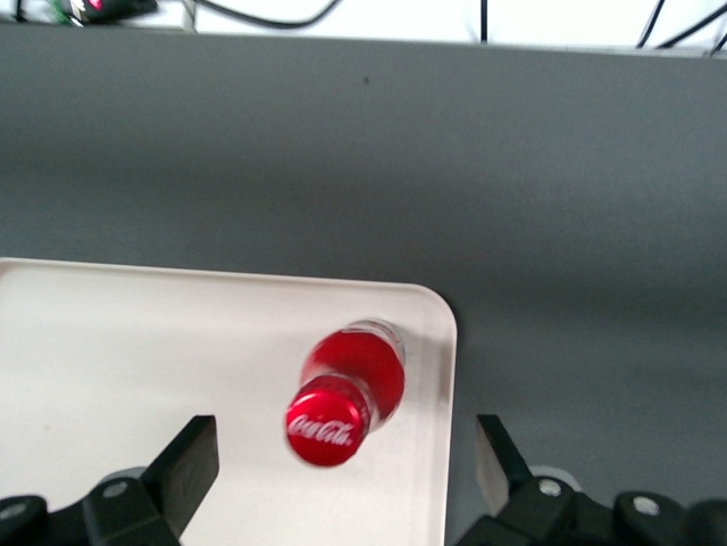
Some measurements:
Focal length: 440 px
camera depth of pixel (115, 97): 0.357 m
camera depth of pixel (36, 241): 0.352 m
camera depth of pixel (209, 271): 0.341 m
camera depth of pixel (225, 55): 0.355 m
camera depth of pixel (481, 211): 0.336 m
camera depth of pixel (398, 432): 0.327 m
